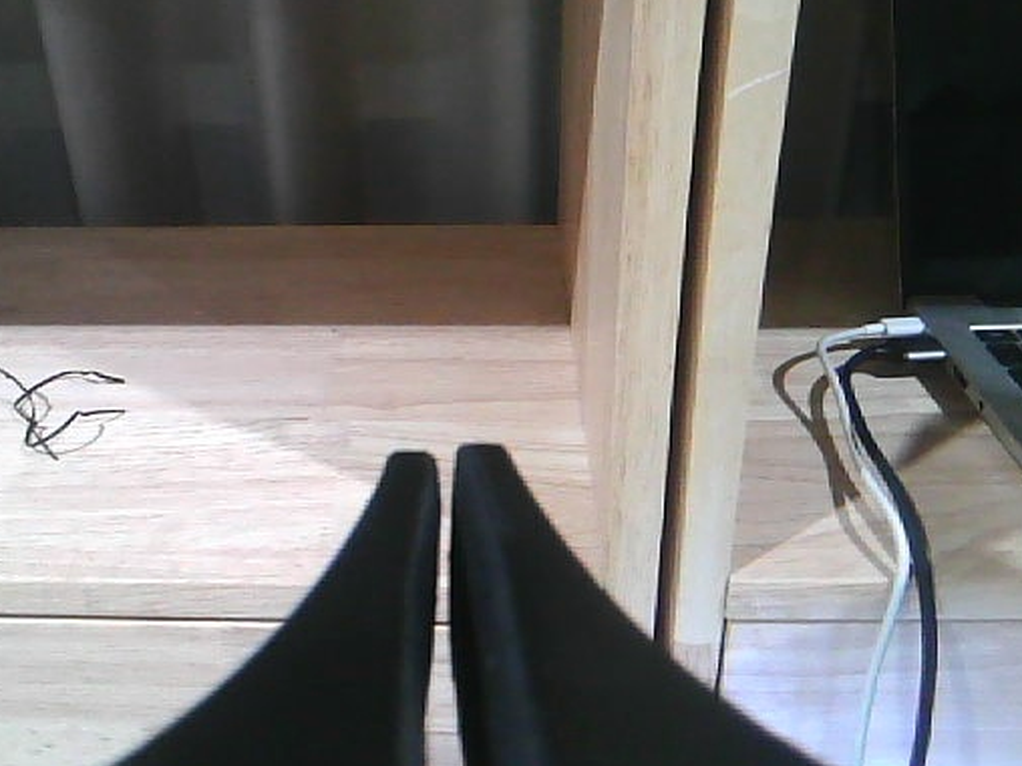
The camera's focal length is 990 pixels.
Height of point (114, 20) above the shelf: 11 cm
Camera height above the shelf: 24 cm
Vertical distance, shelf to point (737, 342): 9 cm
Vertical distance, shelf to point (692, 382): 8 cm
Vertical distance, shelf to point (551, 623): 18 cm
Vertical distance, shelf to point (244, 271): 0 cm
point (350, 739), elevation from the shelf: 19 cm
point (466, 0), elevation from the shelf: 12 cm
